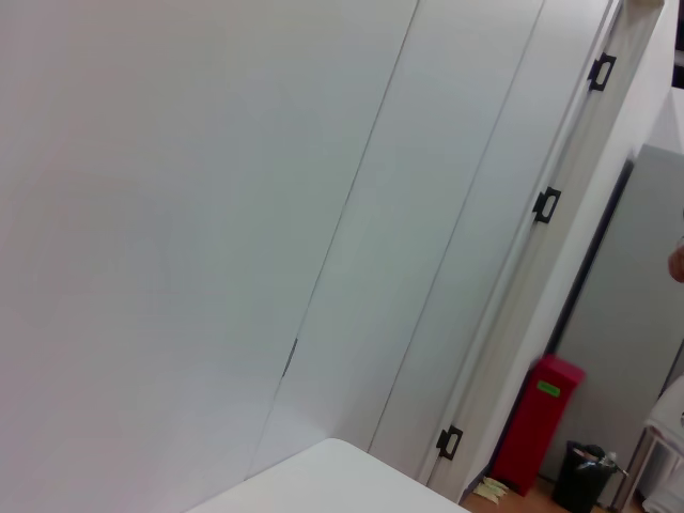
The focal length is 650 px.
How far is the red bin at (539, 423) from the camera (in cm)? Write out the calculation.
Real size ≈ 62.2 cm
Edges: (505, 483), (563, 360)
Apparent size = √((563 - 505)² + (483 - 360)²) = 136 px
Distance from the camera = focal length × real size / apparent size = 650 × 62.2 / 136 = 297.3 cm
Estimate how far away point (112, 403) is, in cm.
45.3
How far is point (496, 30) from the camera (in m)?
0.858
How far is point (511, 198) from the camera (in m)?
1.317
